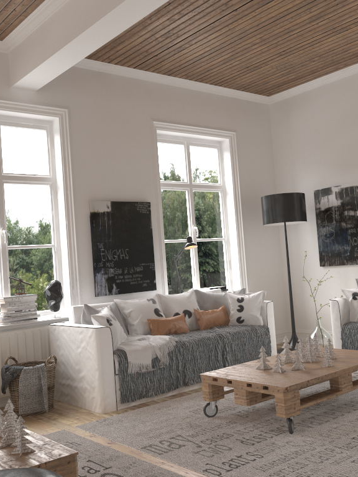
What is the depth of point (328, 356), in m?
3.659
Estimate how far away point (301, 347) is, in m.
4.027
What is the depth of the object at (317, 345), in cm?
409.9
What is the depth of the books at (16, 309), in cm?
476.9
